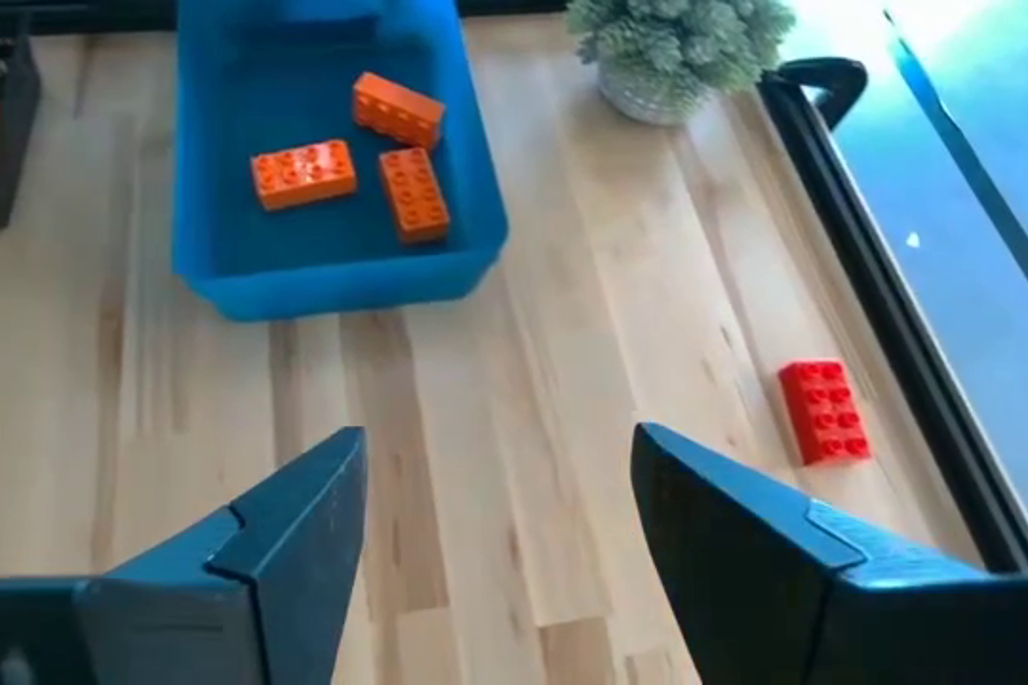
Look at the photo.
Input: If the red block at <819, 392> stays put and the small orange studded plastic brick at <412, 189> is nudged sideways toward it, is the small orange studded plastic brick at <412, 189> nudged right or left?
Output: right
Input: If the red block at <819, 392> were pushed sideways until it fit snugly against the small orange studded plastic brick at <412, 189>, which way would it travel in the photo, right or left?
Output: left
